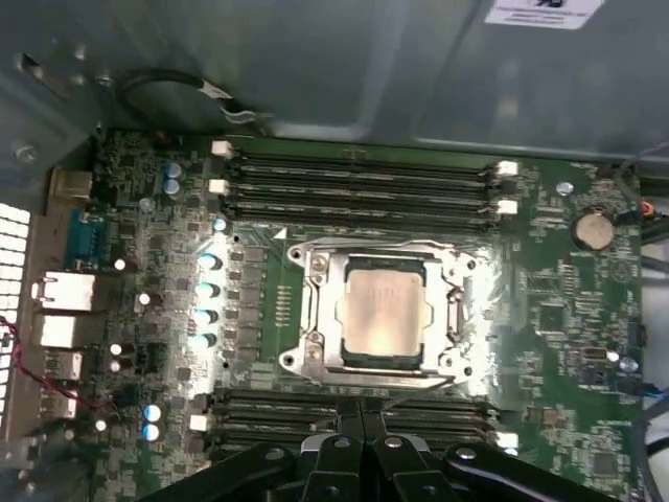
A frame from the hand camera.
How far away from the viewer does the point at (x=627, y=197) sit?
The photo places the point at (x=627, y=197) at a depth of 23 centimetres.
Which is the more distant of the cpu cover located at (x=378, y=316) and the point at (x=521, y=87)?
Of the cpu cover located at (x=378, y=316) and the point at (x=521, y=87), the camera is farther from the cpu cover located at (x=378, y=316).
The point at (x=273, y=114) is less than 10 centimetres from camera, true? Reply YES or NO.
NO
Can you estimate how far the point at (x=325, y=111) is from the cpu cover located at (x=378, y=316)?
The distance of the cpu cover located at (x=378, y=316) from the point at (x=325, y=111) is about 11 centimetres.
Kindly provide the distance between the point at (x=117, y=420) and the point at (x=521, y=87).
Going straight from the point at (x=117, y=420) to the point at (x=521, y=87) covers 24 centimetres.
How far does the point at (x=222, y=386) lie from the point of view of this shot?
In this image, the depth of the point at (x=222, y=386) is roughly 21 centimetres.
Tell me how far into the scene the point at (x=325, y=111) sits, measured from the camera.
The point at (x=325, y=111) lies at roughly 20 centimetres from the camera.
